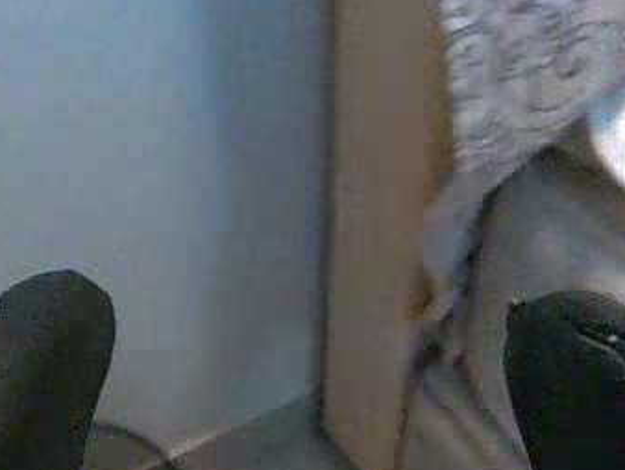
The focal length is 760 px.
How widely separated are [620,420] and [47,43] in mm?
518

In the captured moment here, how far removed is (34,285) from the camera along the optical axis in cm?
9.0

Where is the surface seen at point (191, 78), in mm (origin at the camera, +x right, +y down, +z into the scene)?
(-99, -125, 611)

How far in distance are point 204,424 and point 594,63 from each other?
0.553 meters

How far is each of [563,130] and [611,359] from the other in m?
0.450

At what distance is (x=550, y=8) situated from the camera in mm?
450

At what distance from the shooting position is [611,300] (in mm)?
92

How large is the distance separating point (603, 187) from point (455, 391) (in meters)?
0.261

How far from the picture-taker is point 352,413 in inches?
33.24

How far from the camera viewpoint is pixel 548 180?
53.0 cm

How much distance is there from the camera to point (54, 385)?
7.6 cm

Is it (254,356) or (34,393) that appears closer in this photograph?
(34,393)

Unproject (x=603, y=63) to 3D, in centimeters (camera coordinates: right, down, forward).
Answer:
(17.5, -10.3, 48.2)

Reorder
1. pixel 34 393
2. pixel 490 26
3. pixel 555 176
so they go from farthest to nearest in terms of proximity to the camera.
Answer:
pixel 555 176 → pixel 490 26 → pixel 34 393

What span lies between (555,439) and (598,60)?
43.6 centimetres

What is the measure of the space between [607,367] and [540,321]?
13mm

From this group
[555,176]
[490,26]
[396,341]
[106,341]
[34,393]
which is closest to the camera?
[34,393]

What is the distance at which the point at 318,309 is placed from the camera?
34.43 inches

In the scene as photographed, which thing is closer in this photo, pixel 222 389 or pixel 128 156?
pixel 128 156

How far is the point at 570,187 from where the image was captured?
20.26 inches

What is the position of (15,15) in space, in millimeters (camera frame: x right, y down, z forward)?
(-199, -146, 499)

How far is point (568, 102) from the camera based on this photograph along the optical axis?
1.599ft

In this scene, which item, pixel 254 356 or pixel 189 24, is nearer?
pixel 189 24
